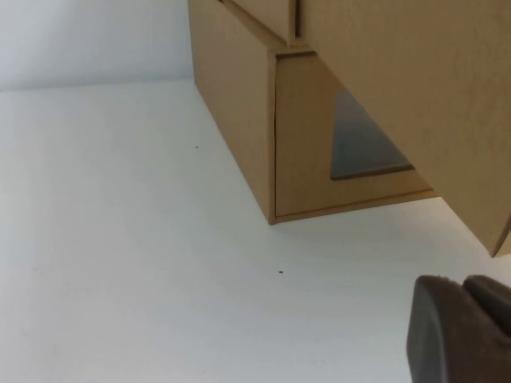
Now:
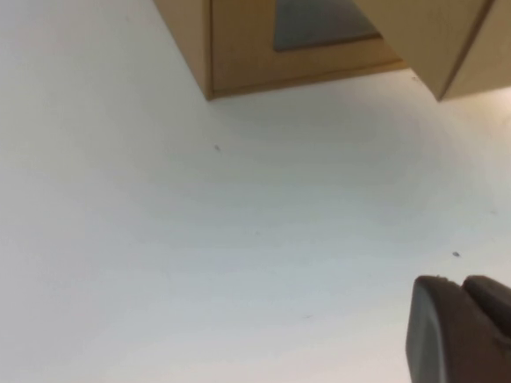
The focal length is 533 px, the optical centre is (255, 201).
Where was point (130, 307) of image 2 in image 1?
out of view
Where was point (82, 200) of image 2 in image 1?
[158, 323]
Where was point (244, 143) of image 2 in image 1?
[305, 267]
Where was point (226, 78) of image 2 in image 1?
[288, 205]
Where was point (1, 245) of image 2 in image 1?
[86, 368]
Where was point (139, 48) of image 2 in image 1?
[207, 175]
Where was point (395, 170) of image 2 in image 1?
hidden
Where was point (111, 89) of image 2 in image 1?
[183, 214]
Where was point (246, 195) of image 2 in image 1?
[309, 320]
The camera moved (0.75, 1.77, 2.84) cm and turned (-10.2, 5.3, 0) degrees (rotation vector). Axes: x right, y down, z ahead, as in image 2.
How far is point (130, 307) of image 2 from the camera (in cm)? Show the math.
Match in image 1: out of view, so can't triangulate
Depth ≈ 26.1 cm
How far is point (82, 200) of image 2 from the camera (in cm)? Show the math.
Match in image 1: (158, 323)
Lens distortion: small
Without the rotation = (158, 323) rotated by (10.2, -5.3, 0) degrees = (109, 228)
Disparity in y = 228 - 200 = 28 px
Pixels from centre = 228 - 201 = 27 px
Depth = (focal length × move down - pixels from centre × move ahead) / disparity = (533 × 1.77 - 27 × 2.84) / 28 = (943.41 - 76.68) / 28 = 866.73 / 28 = 31.0 cm
